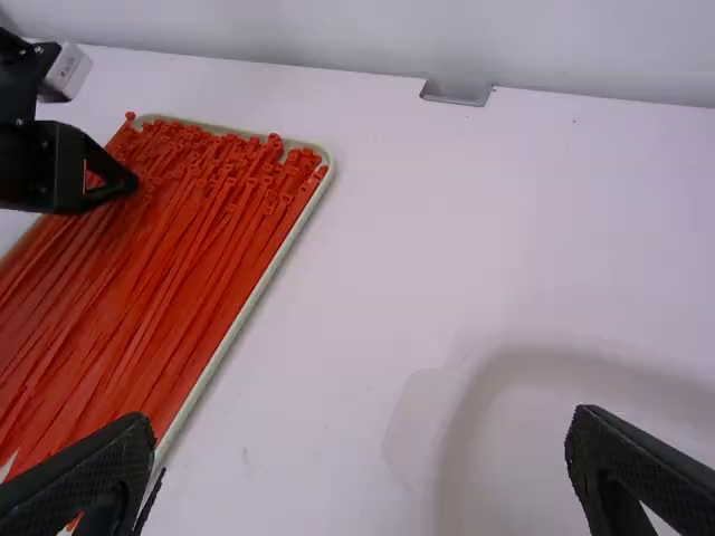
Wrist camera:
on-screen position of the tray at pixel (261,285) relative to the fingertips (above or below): above
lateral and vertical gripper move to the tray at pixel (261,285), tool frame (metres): left 0.07 / down 0.08
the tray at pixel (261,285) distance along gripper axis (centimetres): 22
